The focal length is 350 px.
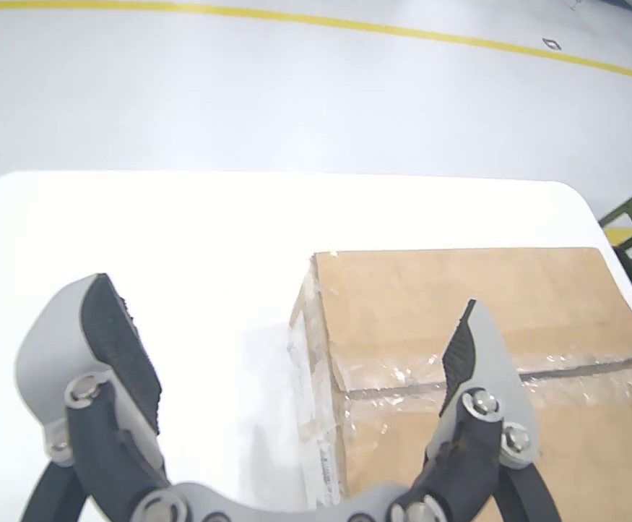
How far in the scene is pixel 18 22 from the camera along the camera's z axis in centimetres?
151.1

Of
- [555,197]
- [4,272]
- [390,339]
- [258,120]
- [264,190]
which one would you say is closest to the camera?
[390,339]

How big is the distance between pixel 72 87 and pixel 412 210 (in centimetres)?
156.0

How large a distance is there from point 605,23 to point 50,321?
450.0cm

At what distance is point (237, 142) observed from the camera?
1.404 meters

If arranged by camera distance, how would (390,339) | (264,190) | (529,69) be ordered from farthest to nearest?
(529,69) > (264,190) > (390,339)

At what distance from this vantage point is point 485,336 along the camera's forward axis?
106 mm

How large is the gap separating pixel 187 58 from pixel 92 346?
188.0 centimetres

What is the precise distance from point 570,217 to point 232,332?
62.3 cm

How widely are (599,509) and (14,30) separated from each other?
2389 mm

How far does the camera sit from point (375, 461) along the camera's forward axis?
224mm

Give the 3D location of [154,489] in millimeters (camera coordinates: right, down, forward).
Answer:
(-32, 45, 62)

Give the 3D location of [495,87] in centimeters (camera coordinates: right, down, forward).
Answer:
(101.6, -98.1, 203.8)

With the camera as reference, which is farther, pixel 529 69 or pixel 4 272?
pixel 529 69

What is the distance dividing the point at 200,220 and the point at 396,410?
0.361 m

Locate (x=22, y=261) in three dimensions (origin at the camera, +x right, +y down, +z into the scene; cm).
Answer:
(-36.5, -0.1, 39.3)

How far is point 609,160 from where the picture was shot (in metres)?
1.945

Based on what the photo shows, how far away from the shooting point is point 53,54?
1444 millimetres

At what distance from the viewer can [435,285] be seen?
302 mm

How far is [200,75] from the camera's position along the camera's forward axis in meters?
1.559

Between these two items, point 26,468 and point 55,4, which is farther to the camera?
point 55,4

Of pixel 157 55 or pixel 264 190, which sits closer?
pixel 264 190

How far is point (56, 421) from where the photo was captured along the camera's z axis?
0.077 m
